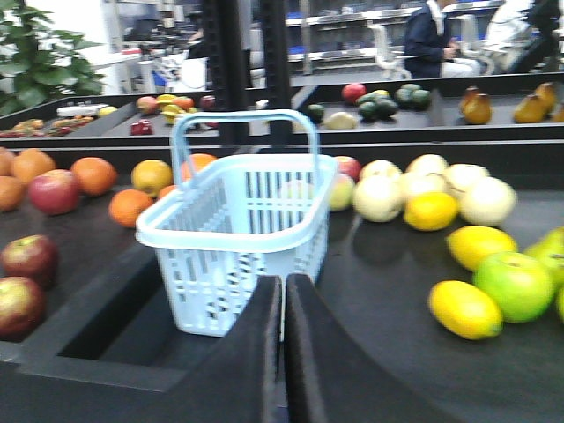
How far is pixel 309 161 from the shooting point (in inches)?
26.22

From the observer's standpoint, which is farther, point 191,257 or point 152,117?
point 152,117

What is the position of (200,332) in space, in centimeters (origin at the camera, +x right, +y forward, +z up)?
(-9.5, 52.4, -16.0)

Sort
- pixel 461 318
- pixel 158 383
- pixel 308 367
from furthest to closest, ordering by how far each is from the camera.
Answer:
pixel 461 318, pixel 158 383, pixel 308 367

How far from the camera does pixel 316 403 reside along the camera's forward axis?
0.063 m

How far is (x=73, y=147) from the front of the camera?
1.307 metres

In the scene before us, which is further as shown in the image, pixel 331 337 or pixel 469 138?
pixel 469 138

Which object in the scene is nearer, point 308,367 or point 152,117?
point 308,367

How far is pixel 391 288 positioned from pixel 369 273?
4.5 cm

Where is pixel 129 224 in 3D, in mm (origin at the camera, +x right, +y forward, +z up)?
(-281, 821, -48)

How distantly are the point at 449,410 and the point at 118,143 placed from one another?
3.644ft

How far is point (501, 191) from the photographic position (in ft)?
2.280

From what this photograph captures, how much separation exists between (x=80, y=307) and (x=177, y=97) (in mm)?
1535

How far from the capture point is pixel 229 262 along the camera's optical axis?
1.518 feet

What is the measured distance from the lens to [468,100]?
1316mm

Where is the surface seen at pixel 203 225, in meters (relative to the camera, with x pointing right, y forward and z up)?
(-0.111, 0.628, -0.038)

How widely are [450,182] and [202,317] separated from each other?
50.6 cm

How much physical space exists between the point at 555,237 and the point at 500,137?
1.755 feet

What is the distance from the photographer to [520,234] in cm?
69.6

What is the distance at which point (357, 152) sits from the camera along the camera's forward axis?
3.221 feet

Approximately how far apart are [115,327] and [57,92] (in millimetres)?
2633

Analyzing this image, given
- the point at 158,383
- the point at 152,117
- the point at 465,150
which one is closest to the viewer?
the point at 158,383

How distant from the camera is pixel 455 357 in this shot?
47.0cm
